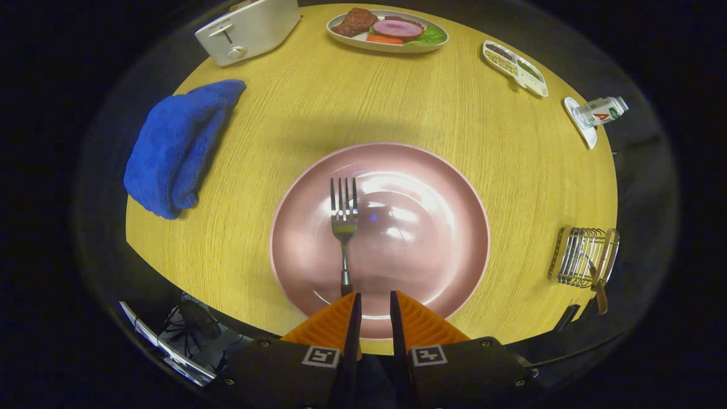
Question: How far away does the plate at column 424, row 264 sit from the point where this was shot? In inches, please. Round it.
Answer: About 7 inches.

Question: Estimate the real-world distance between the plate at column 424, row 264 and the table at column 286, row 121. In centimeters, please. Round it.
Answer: About 23 centimeters.

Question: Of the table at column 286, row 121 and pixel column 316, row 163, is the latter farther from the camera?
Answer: No.

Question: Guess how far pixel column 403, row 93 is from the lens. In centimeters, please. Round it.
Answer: About 21 centimeters.

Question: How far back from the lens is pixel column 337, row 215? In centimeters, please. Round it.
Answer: About 18 centimeters.

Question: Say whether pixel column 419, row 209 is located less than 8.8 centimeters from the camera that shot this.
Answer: No.

